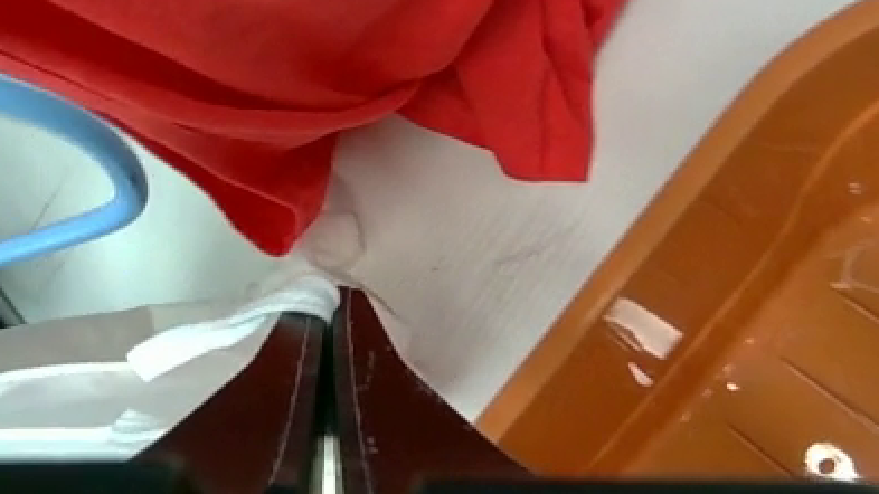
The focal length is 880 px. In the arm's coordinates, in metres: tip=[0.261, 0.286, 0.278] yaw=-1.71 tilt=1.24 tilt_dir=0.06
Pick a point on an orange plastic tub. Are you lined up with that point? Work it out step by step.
Orange plastic tub: at (821, 309)
Spot straight below the gripper: (515, 371)
Offset right in the picture ≈ 0.071 m
Offset up in the picture ≈ 0.033 m
Picture right, in the arm's axes = (cos(yaw), sin(yaw)) = (cos(-1.71), sin(-1.71)) = (-0.139, -0.990)
Picture up, in the arm's axes = (-sin(yaw), cos(yaw)) = (0.990, -0.139)
Move = offset right · picture right + offset up · picture up = 0.071 · (-0.139, -0.990) + 0.033 · (0.990, -0.139) = (0.023, -0.075) m
Goal = tip + move = (0.261, 0.286) + (0.023, -0.075) = (0.284, 0.211) m
Distance to move = √(0.023² + (-0.075)²) = 0.078 m
Lined up (within 0.02 m)? 0.078 ≥ 0.02, so no
